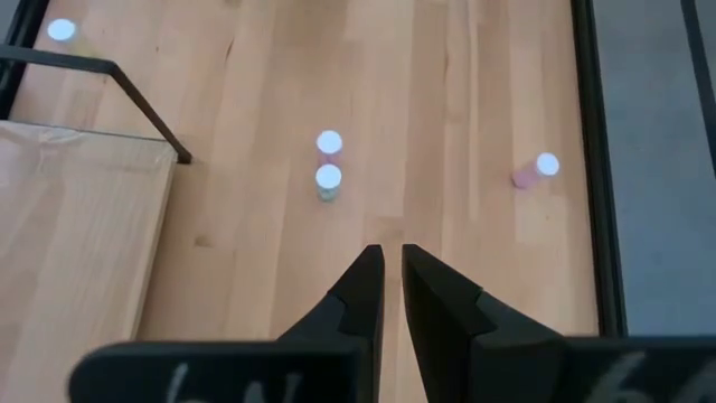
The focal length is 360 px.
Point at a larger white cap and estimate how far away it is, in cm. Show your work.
Location: (60, 28)
Edge pixels: (47, 30), (76, 30)
Apparent size = 76 - 47 = 29 px
Physical size: about 3.1 cm
Distance from the camera = focal length * physical size / apparent size = 360 * 3.1 / 29 = 38.5 cm
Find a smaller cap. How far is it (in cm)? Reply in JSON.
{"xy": [329, 174], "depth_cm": 37.7}
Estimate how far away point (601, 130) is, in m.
0.476
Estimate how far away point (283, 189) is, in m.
0.432
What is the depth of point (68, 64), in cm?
25.5
